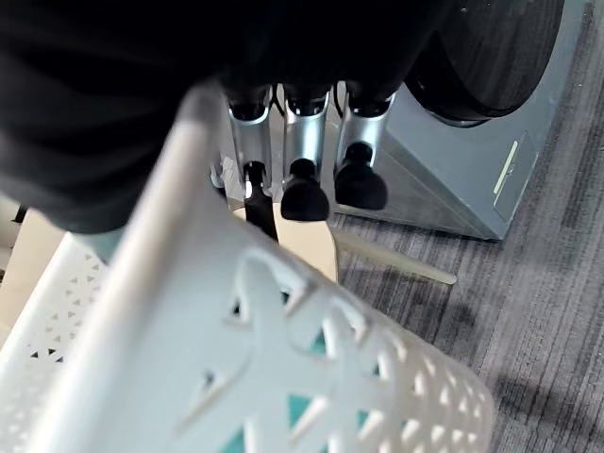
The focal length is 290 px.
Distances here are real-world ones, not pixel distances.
Query: Based on this photo, what's the distance between the spot at x=188, y=383 and the spot at x=271, y=389? Say it as you would aloud.
Result: nineteen millimetres
Query: Give an estimate of the distance between the spot at x=475, y=402 and the spot at x=306, y=292. Say it as you would aloud.
Result: one hundred twenty-eight millimetres
Query: Tell me the distance from the viewpoint to the spot at x=397, y=157. Say it as you would aloud.
Result: three hundred twenty millimetres
Query: Depth to the spot at x=49, y=307, please. Say it as you would aloud.
Result: two hundred twelve millimetres
Query: camera to the spot at x=103, y=280 distance pls
Say it as you would aloud.
Result: two hundred thirty millimetres
Query: Between the spot at x=188, y=383 and the spot at x=475, y=402, what's closest to the camera?
Result: the spot at x=188, y=383
Query: Camera-to-spot at x=271, y=389 range? Say it as you would aloud.
Result: sixty-four millimetres
